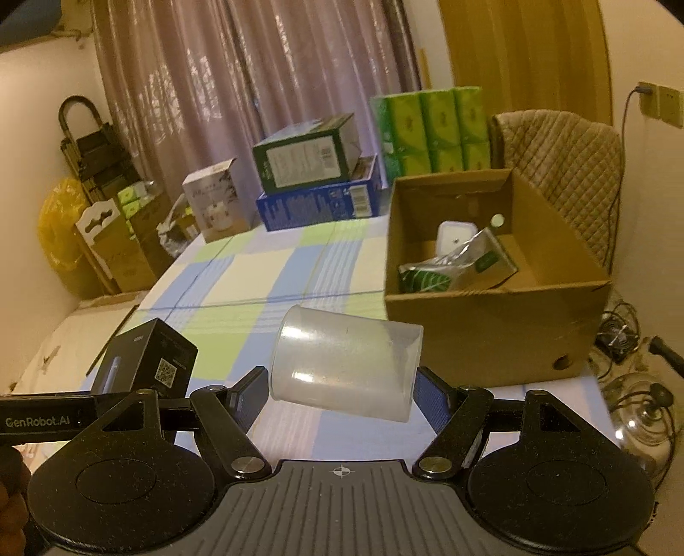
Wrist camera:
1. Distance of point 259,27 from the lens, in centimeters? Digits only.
118.1
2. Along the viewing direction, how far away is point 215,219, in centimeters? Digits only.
77.5
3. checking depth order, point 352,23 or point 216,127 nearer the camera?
point 352,23
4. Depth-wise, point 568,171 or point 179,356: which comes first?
point 179,356
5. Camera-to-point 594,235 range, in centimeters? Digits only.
71.4
